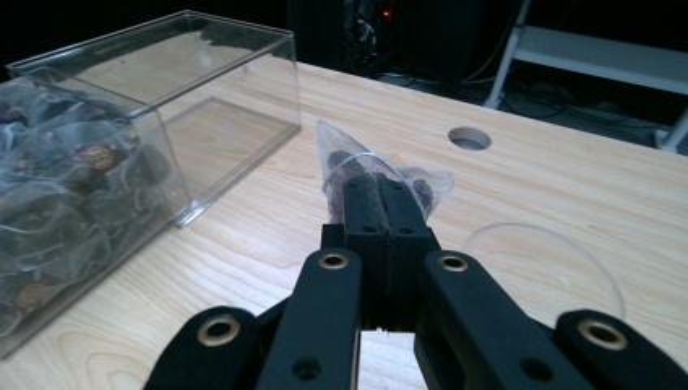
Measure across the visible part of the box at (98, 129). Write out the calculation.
Physical size ≈ 18.5 cm
Opposite edges: (44, 54), (167, 225)
Apparent size = √((167 − 44)² + (225 − 54)²) = 211 px
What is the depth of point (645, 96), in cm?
171.8
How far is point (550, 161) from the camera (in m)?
0.387
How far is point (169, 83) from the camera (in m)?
0.417
